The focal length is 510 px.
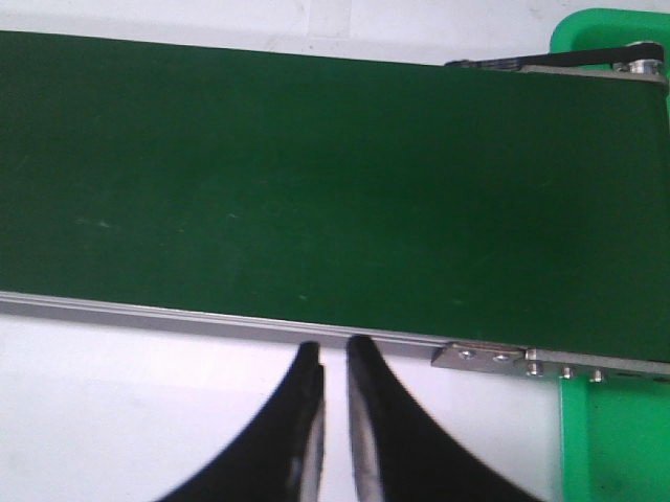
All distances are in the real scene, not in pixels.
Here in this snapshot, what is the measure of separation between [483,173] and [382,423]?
208mm

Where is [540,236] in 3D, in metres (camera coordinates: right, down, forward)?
(0.102, -0.001, 0.252)

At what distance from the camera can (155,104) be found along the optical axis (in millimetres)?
281

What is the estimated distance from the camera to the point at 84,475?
28.1cm

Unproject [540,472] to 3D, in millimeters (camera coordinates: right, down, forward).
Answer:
(113, 126, 282)

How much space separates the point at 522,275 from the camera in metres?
0.25

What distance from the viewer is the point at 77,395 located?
11.61 inches

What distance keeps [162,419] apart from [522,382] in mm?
205

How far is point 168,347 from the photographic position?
12.00 inches

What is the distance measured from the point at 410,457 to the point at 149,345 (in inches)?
10.47

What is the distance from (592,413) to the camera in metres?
0.28

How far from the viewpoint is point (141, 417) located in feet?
0.95

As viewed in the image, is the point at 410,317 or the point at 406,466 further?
the point at 410,317

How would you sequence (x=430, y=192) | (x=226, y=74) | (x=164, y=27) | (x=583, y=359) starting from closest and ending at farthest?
(x=583, y=359) < (x=430, y=192) < (x=226, y=74) < (x=164, y=27)

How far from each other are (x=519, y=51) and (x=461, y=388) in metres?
0.24

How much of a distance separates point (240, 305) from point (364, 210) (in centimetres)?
7.7

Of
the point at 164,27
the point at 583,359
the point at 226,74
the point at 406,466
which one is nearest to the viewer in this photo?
the point at 406,466

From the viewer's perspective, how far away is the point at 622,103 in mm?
277

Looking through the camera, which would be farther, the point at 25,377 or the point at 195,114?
the point at 25,377

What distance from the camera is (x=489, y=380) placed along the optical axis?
0.30m

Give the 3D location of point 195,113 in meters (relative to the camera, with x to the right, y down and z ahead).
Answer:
(-0.073, -0.068, 0.278)

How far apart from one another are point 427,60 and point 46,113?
24.7 centimetres
